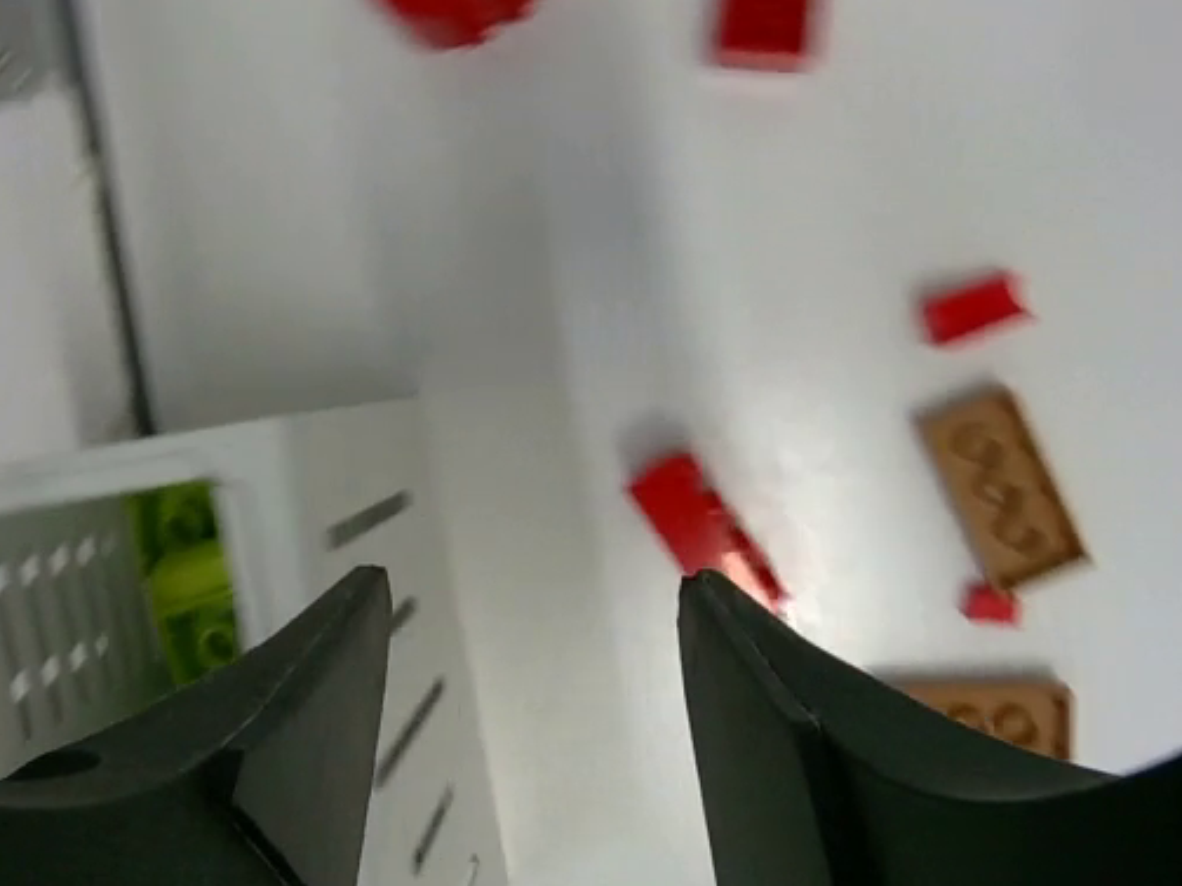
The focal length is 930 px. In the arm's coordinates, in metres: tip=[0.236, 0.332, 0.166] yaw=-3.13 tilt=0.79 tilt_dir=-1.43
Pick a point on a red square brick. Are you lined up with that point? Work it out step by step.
Red square brick: pixel (764, 1)
Going straight down, the gripper lands at: (606, 474)
Error right in the image ≈ 0.053 m
Error up in the image ≈ 0.151 m
Image right, in the arm's axes = (cos(yaw), sin(yaw)) = (cos(-3.13), sin(-3.13)) = (-1.000, -0.012)
Image up, in the arm's axes = (-sin(yaw), cos(yaw)) = (0.012, -1.000)
Move = error right × image right + error up × image up = 0.053 × (-1.000, -0.012) + 0.151 × (0.012, -1.000) = (-0.051, -0.152) m
Goal = tip + move = (0.236, 0.332) + (-0.051, -0.152) = (0.185, 0.180) m
Length of the move = √((-0.051)² + (-0.152)²) = 0.160 m
Lined up (within 0.02 m)? 0.160 ≥ 0.02, so no
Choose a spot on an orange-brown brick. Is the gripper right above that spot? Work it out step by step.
Orange-brown brick: pixel (997, 487)
Going straight down, the gripper lands at: (606, 474)
Error right in the image ≈ 0.131 m
Error up in the image ≈ -0.004 m
Image right, in the arm's axes = (cos(yaw), sin(yaw)) = (cos(-3.13), sin(-3.13)) = (-1.000, -0.012)
Image up, in the arm's axes = (-sin(yaw), cos(yaw)) = (0.012, -1.000)
Move = error right × image right + error up × image up = 0.131 × (-1.000, -0.012) + (-0.004) × (0.012, -1.000) = (-0.131, 0.002) m
Goal = tip + move = (0.236, 0.332) + (-0.131, 0.002) = (0.105, 0.334) m
Length of the move = √((-0.131)² + 0.002²) = 0.131 m
Lined up (within 0.02 m)? 0.131 ≥ 0.02, so no
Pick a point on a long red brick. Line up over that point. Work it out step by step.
Long red brick: pixel (701, 525)
Going straight down, the gripper lands at: (606, 474)
Error right in the image ≈ 0.032 m
Error up in the image ≈ -0.013 m
Image right, in the arm's axes = (cos(yaw), sin(yaw)) = (cos(-3.13), sin(-3.13)) = (-1.000, -0.012)
Image up, in the arm's axes = (-sin(yaw), cos(yaw)) = (0.012, -1.000)
Move = error right × image right + error up × image up = 0.032 × (-1.000, -0.012) + (-0.013) × (0.012, -1.000) = (-0.032, 0.013) m
Goal = tip + move = (0.236, 0.332) + (-0.032, 0.013) = (0.204, 0.345) m
Length of the move = √((-0.032)² + 0.013²) = 0.035 m
Lined up already (within 0.02 m)? 0.035 ≥ 0.02, so no
